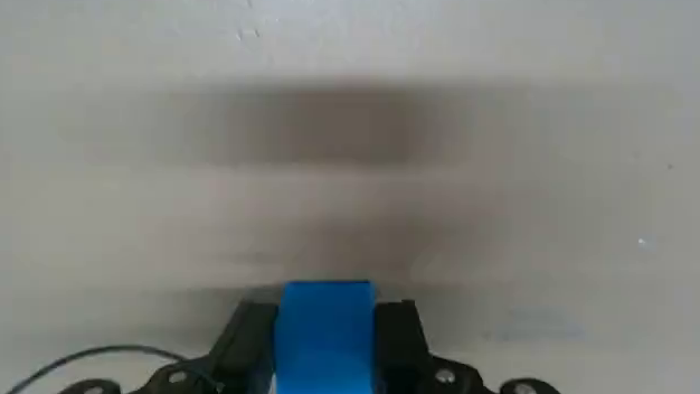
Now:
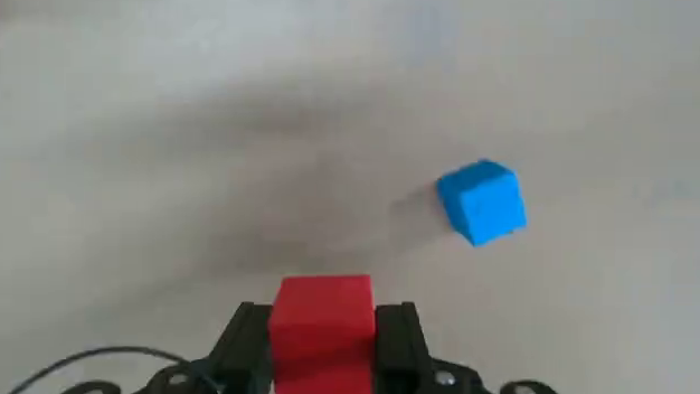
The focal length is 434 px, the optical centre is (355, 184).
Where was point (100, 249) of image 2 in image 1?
out of view
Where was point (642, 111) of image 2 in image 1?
[497, 202]
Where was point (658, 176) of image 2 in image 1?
[505, 317]
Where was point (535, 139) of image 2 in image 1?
[282, 183]
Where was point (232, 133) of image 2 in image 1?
out of view
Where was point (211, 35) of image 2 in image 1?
out of view
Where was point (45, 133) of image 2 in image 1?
out of view
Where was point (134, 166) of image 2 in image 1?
out of view
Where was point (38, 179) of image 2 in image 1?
out of view
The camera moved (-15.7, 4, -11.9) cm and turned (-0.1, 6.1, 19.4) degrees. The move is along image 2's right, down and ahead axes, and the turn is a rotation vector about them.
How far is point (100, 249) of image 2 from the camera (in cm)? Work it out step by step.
Same point in image 1: out of view, so can't triangulate
Estimated depth ≈ 23.7 cm
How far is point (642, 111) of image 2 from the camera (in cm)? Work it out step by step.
Same point in image 1: (497, 202)
Lens distortion: small
With the camera's turn undone = (497, 202) rotated by (0.1, -6.1, -19.4) degrees = (446, 162)
Parallax in x = 446 − 642 = -196 px
Pixels from centre = 446 − 355 = 91 px
Depth = (focal length × move right − pixels from centre × move ahead) / parallax = (434 × (-15.7) − 91 × (-11.9)) / (-196) = (-6813.8 − (-1082.9)) / (-196) = -5730.9 / (-196) = 29.2 cm
